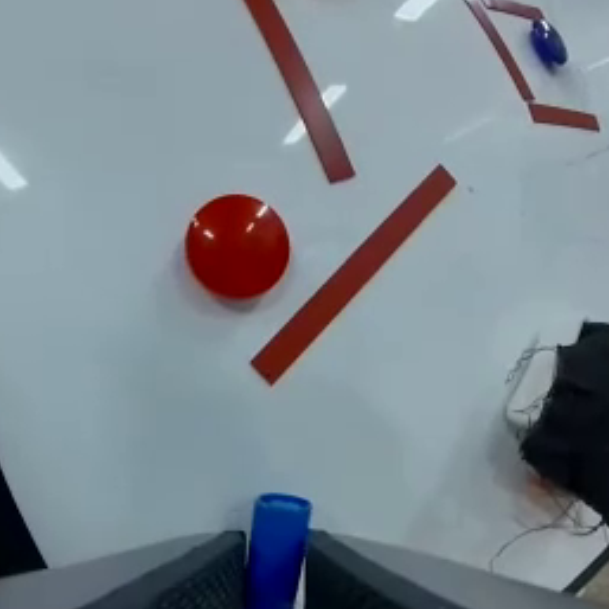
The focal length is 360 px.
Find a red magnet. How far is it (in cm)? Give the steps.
Location: (235, 235)
Opposite edges: (186, 246), (290, 246)
Size in the image = 290 − 186 = 104 px
Actual size ≈ 3.0 cm
Distance from the camera = focal length × actual size / size in the image = 360 × 3.0 / 104 = 10.4 cm
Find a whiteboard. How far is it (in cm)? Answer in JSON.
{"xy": [110, 88], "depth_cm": 8.9}
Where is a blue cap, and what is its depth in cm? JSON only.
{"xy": [278, 534], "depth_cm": 10.6}
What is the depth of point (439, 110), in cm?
12.1
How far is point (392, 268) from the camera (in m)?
0.121
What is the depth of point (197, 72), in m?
0.096
